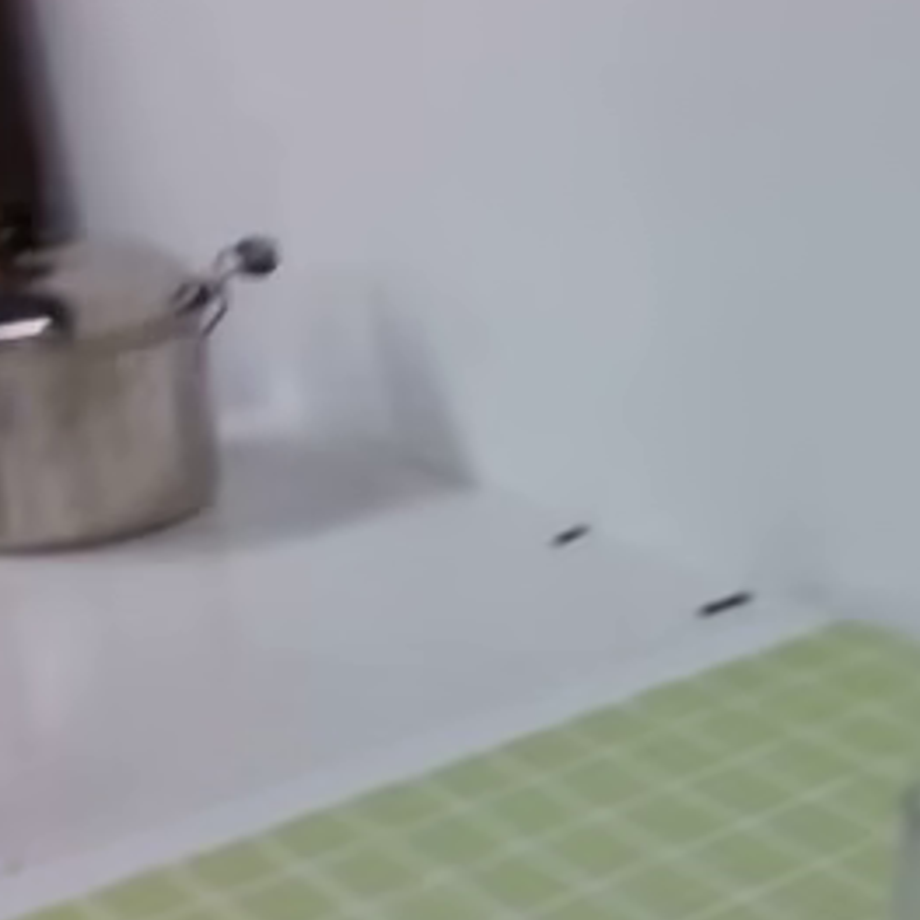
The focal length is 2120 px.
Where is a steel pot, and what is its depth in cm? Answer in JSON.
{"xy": [54, 369], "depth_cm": 113.9}
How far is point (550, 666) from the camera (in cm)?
101.4
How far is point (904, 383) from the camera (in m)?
0.970
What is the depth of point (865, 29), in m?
0.923
